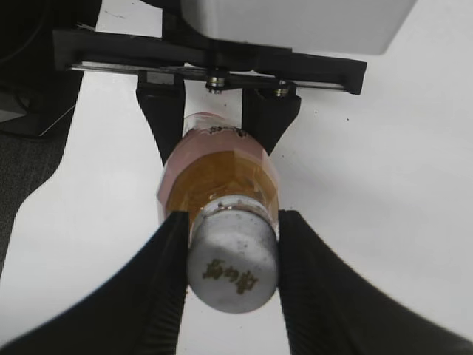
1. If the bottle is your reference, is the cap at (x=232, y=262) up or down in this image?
Down.
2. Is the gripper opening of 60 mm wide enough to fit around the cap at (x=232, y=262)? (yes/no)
Yes.
